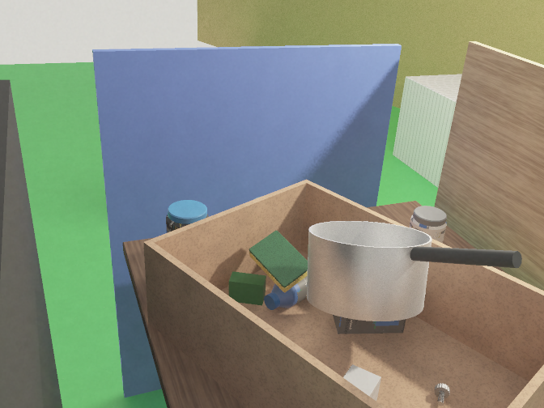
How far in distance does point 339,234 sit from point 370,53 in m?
0.68

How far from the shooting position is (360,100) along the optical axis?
1.56m

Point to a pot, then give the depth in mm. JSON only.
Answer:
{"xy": [380, 269], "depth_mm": 838}

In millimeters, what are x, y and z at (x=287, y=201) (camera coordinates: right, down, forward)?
(33, -6, 1174)

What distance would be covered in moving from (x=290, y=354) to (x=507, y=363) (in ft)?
1.46

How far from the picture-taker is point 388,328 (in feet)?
3.38

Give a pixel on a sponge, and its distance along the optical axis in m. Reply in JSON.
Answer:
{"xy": [279, 261], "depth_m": 1.065}

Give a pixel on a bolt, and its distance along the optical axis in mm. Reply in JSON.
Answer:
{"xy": [441, 393], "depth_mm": 892}

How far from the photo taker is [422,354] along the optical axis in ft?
3.25

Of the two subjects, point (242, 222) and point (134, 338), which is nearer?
point (242, 222)

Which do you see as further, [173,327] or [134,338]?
[134,338]

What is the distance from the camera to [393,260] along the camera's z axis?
83.7 centimetres

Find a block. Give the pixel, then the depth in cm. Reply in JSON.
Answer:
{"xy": [247, 287], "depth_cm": 107.8}

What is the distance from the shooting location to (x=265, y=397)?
0.83 metres

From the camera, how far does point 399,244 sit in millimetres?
1003

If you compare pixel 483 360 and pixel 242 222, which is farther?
pixel 242 222

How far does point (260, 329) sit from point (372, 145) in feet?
3.21

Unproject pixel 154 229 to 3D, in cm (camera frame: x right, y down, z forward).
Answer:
(-31.0, 6.7, 151.5)

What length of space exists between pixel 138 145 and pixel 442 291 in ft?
2.60

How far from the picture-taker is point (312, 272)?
35.78 inches

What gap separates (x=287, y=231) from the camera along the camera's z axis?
121.4 cm
